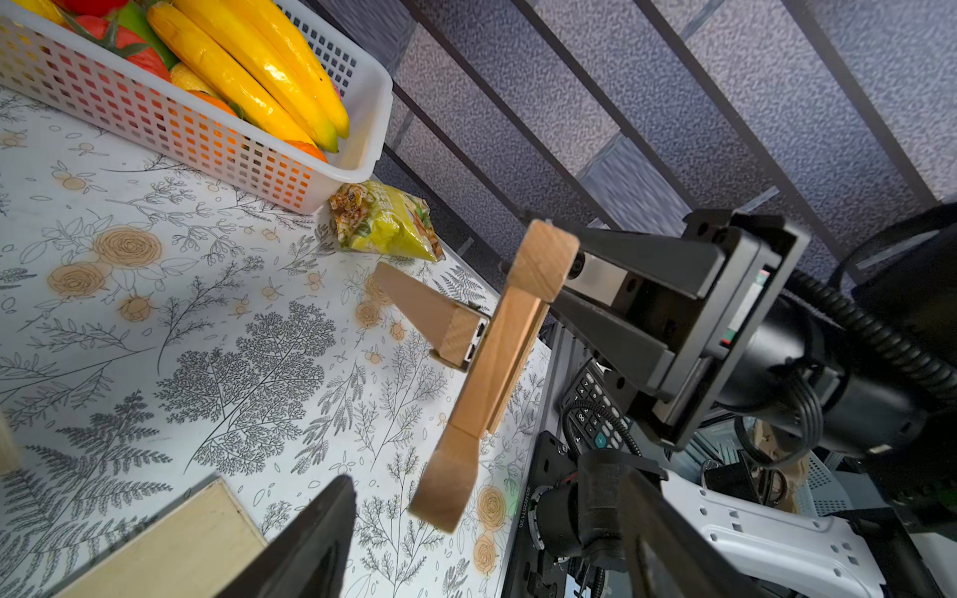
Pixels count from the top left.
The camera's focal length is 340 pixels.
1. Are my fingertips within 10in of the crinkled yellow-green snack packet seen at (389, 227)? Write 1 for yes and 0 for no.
0
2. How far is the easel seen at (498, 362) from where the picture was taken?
The range from the camera to the easel seen at (498, 362) is 4.8in.
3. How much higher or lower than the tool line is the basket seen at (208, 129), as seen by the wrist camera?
Seen from the wrist camera, the basket seen at (208, 129) sits off the gripper axis vertically, at 3.1in up.
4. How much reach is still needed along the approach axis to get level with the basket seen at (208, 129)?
In the gripper's forward direction, the gap from the tips to the basket seen at (208, 129) measures 10.4in.
